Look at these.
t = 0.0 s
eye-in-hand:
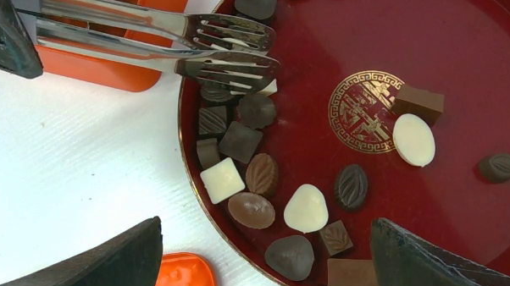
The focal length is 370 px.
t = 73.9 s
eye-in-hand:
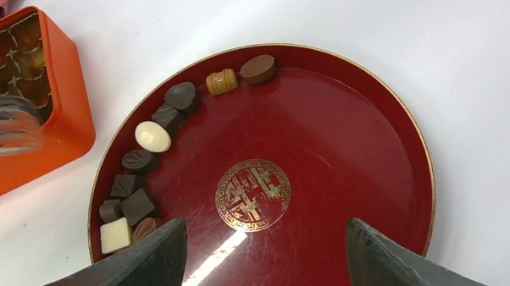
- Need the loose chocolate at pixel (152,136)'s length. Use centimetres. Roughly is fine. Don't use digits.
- Four centimetres.
